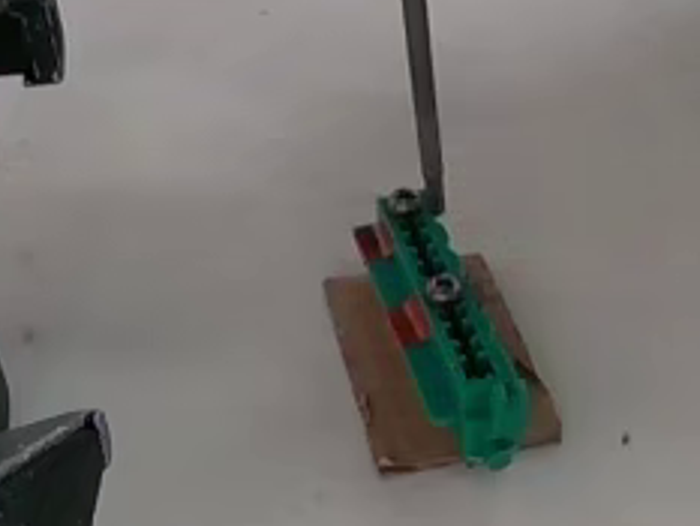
Q: What's the distance from my viewpoint to the green block? Roughly is fine.
A: 0.16 m
